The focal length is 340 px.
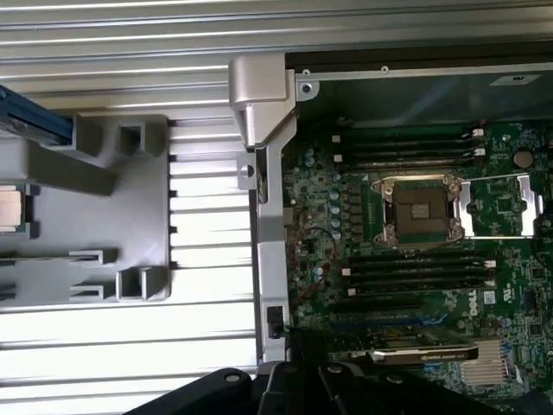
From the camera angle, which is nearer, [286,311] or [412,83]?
[286,311]

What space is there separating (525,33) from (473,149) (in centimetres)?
16.0

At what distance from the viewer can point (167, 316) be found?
0.372 metres

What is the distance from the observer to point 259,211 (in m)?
0.225

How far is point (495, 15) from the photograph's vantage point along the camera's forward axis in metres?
0.386

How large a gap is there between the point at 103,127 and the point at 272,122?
253mm

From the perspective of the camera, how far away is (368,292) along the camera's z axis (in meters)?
0.350

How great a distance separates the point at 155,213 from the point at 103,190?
0.058m

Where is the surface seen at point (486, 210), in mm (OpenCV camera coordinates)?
(226, -1, 363)

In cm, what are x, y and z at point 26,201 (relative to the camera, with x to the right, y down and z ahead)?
(-27.4, -1.1, 36.9)

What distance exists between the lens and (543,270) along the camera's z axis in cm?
36.1

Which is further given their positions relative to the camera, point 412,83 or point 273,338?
point 412,83

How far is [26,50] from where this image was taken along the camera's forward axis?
0.387 metres

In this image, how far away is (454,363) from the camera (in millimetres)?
356

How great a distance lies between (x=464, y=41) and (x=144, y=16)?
36.9 centimetres

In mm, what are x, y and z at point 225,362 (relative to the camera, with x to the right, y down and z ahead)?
(-55, 164, 368)

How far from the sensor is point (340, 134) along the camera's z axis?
35.7cm

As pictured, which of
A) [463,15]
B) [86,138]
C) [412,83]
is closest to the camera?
[412,83]

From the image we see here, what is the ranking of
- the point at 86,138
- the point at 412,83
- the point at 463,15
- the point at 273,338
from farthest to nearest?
the point at 463,15
the point at 86,138
the point at 412,83
the point at 273,338

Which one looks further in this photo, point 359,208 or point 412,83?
point 359,208

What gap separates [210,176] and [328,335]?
0.686ft

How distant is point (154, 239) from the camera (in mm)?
371

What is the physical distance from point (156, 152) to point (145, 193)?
46mm
